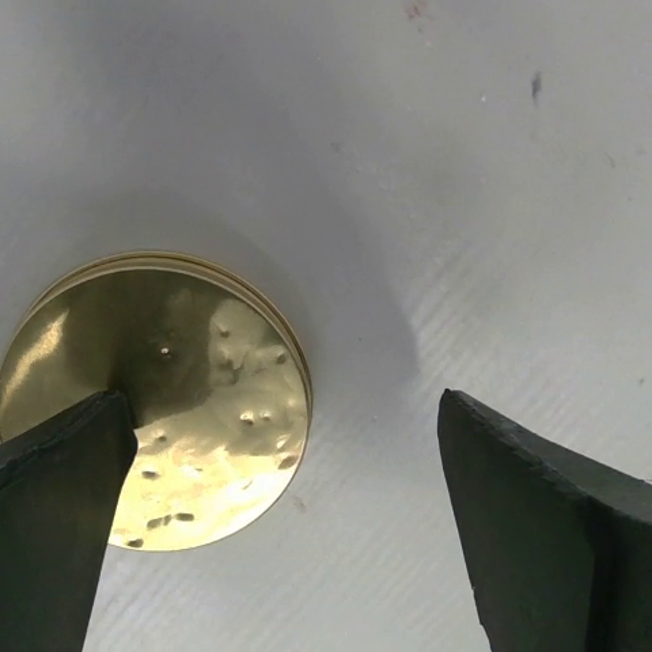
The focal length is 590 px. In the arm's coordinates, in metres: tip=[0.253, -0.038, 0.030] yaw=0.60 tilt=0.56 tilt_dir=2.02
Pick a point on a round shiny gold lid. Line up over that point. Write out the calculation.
Round shiny gold lid: at (150, 326)
Spot straight below the gripper: (281, 399)
Offset right in the picture: about -0.032 m
Offset up in the picture: about 0.020 m
Picture right, in the arm's axes = (cos(yaw), sin(yaw)) = (cos(0.60), sin(0.60)) = (0.825, 0.565)
Picture up, in the arm's axes = (-sin(yaw), cos(yaw)) = (-0.565, 0.825)
Move = offset right * picture right + offset up * picture up = -0.032 * (0.825, 0.565) + 0.020 * (-0.565, 0.825) = (-0.038, -0.002) m
Target = tip + move = (0.253, -0.038) + (-0.038, -0.002) = (0.215, -0.040) m
Length of the move = sqrt((-0.038)^2 + (-0.002)^2) = 0.038 m
Lined up to begin with (within 0.02 m)? 0.038 >= 0.02, so no
